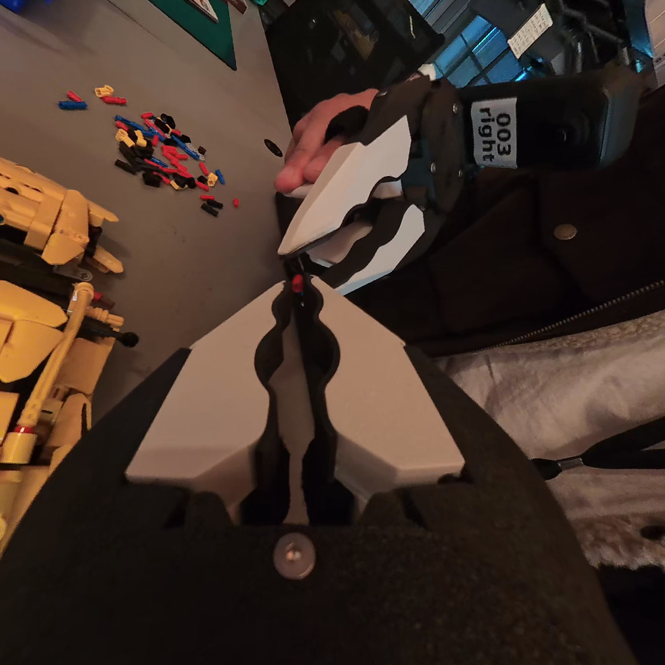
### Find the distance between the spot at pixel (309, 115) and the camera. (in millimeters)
about 213 mm

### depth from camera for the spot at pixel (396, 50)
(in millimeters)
about 1006 mm

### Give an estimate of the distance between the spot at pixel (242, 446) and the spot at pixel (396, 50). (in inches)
about 50.8 in

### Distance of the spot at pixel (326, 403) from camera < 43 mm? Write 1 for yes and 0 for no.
0

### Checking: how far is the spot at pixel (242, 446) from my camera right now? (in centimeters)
about 6.9 cm

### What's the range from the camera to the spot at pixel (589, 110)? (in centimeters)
about 16.8 cm

